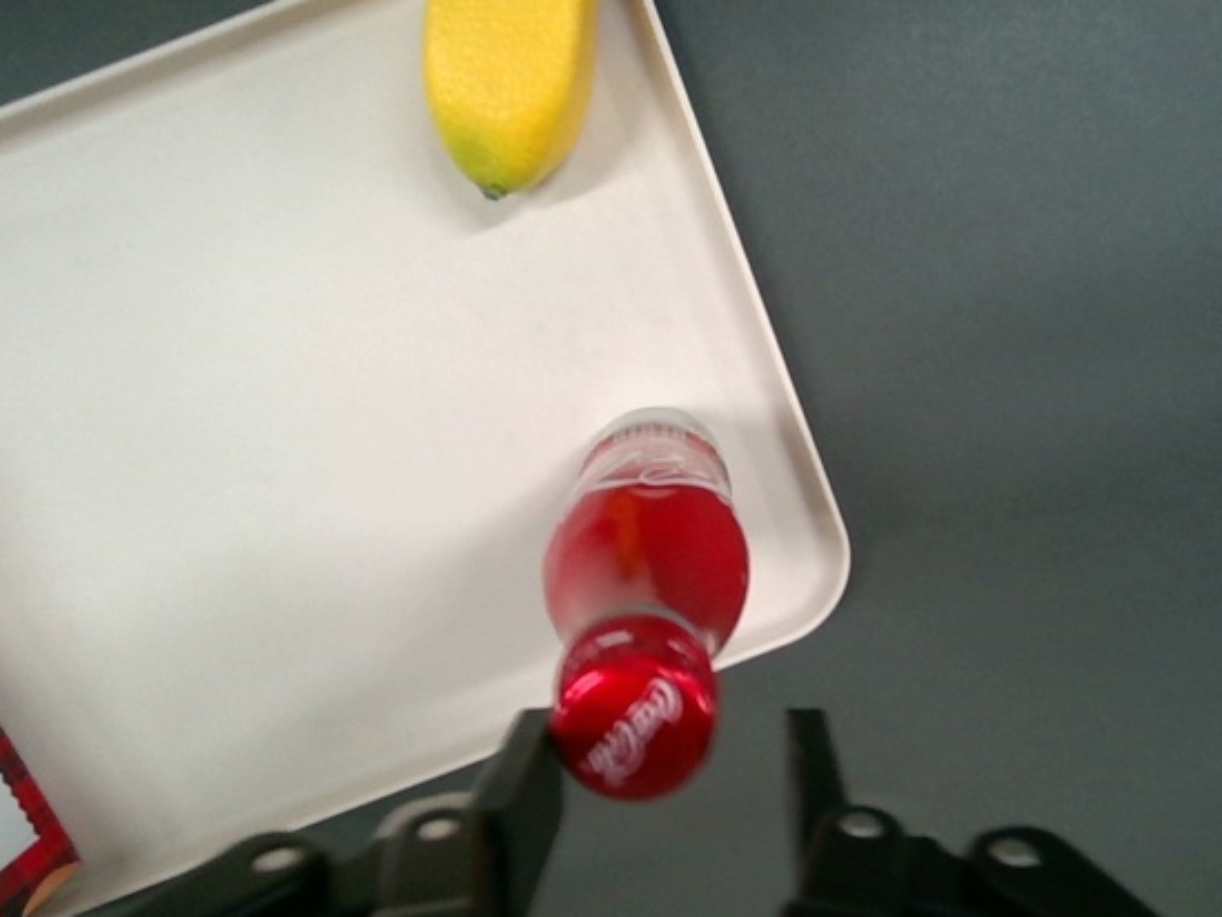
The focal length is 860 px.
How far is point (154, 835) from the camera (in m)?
0.318
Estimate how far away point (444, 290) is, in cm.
29.4
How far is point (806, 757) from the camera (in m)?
0.130
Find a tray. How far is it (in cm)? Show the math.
Pixel: (328, 368)
Edge pixels: (175, 43), (451, 769)
Size in the image = sqrt((451 - 175)^2 + (769 - 43)^2) = 777 px
True size ≈ 26.5 cm
Depth = focal length * true size / size in the image = 860 * 26.5 / 777 = 29.3 cm
